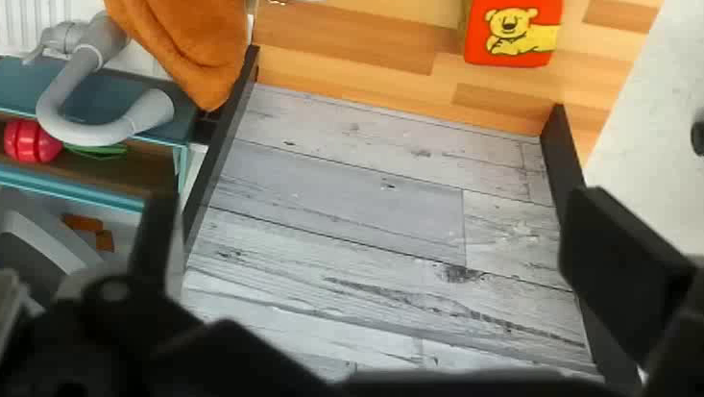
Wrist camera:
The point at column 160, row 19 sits 739 millimetres from the camera.
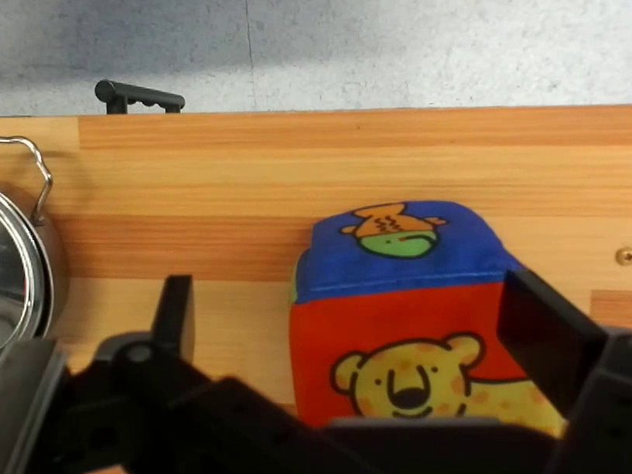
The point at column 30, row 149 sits 262 millimetres from the camera.
